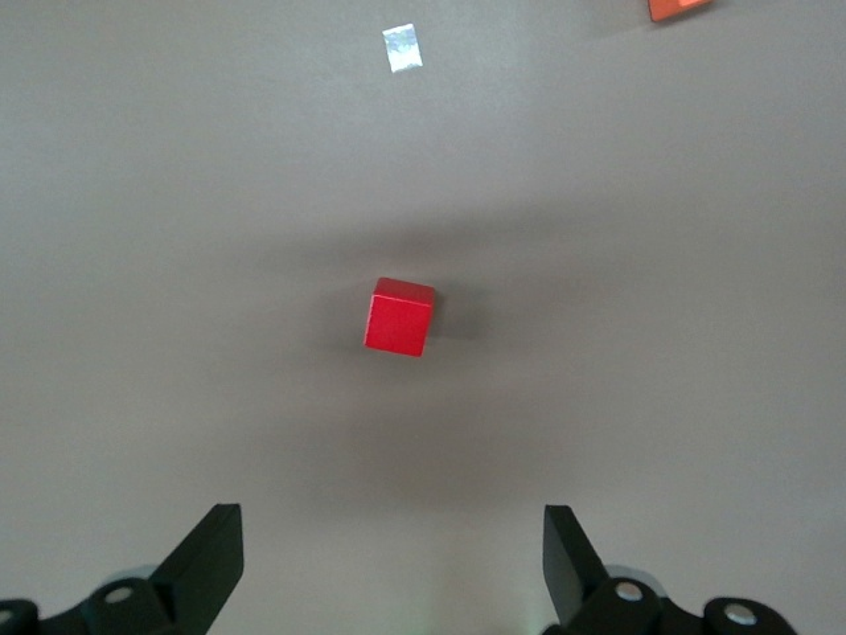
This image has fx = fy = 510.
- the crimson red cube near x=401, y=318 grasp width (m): 0.050
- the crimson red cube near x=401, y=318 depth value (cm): 41.2
